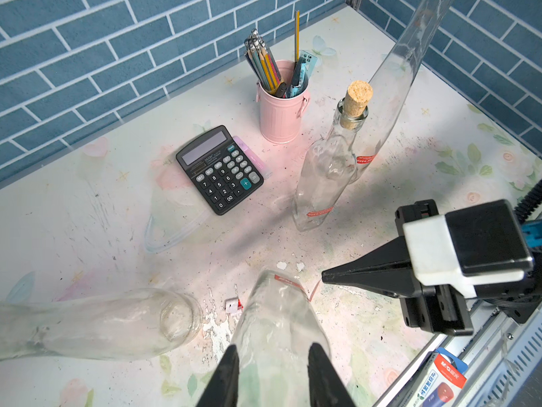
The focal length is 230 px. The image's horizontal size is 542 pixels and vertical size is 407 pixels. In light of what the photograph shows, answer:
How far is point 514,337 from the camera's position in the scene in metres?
0.374

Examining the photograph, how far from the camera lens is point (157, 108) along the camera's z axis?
0.552 meters

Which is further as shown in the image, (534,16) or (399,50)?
(534,16)

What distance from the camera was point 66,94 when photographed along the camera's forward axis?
455mm

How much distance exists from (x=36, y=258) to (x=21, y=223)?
81 millimetres

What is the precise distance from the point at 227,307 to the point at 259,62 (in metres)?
0.383

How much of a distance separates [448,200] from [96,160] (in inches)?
29.67

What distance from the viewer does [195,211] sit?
0.455 metres

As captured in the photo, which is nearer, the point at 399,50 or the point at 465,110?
the point at 399,50

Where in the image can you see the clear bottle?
(274, 317)

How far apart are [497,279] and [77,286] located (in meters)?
0.550

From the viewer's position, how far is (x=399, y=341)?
37.3 cm

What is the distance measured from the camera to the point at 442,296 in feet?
0.557

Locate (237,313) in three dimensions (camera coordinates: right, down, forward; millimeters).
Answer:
(-58, 179, 384)

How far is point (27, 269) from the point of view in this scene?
40.8 centimetres

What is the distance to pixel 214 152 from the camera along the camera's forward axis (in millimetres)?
473

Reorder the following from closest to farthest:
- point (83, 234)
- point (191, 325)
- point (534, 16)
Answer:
point (191, 325) → point (83, 234) → point (534, 16)

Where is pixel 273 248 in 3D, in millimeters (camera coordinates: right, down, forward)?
(5, 83, 429)
